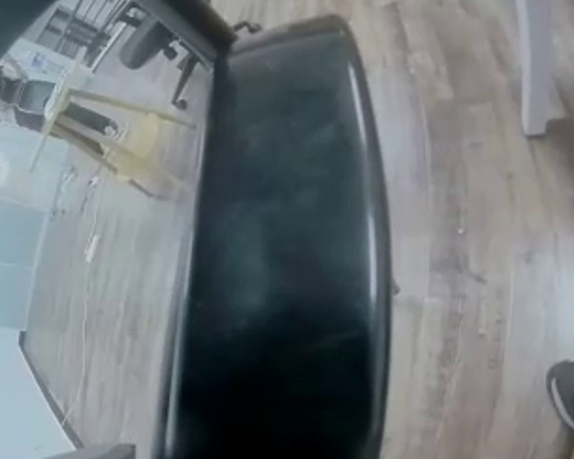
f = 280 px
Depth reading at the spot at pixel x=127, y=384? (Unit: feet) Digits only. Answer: 3.7
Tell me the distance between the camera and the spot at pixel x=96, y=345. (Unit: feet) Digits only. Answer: 4.7
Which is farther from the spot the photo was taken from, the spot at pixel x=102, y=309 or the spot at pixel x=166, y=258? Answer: spot at pixel x=102, y=309
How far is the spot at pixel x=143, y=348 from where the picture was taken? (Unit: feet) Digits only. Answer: 3.8
